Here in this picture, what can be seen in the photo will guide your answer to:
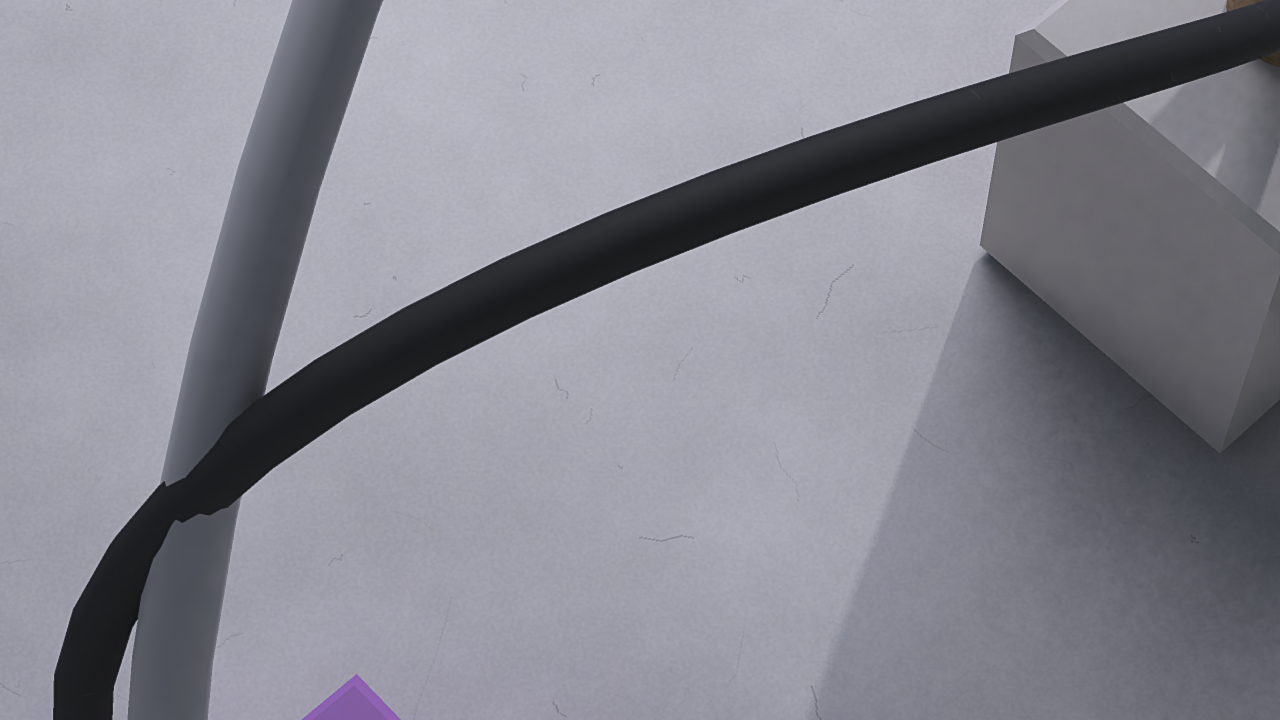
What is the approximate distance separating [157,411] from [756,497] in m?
0.108

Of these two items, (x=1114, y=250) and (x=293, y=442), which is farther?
(x=1114, y=250)

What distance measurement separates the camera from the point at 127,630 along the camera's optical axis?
405 mm

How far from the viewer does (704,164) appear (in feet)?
1.934

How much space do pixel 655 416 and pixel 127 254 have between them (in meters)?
0.102

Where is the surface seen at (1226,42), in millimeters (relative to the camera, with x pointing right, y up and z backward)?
(82, 44, -445)

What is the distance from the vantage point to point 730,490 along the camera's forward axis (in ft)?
1.826

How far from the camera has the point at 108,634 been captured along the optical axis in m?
0.404

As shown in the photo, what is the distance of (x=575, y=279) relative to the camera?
37.9 centimetres

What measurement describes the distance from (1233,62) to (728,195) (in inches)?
4.01

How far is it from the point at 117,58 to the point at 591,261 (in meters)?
0.246

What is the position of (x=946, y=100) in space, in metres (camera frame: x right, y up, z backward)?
(0.039, 0.033, -0.399)

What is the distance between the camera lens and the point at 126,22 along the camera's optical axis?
1.988 feet

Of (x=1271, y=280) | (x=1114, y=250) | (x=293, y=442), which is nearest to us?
(x=293, y=442)

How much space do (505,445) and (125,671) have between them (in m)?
0.077

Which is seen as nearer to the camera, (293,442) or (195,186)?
(293,442)

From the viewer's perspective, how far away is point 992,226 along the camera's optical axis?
0.570 m

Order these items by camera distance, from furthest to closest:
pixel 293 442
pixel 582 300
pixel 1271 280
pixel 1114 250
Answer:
pixel 582 300
pixel 1114 250
pixel 1271 280
pixel 293 442

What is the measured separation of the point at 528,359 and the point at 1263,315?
133 millimetres

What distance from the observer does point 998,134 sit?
1.324 ft

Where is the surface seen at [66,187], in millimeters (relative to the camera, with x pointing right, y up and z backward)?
(-106, 32, -588)

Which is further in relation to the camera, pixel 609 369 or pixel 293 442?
pixel 609 369

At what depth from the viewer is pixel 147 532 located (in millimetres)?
393
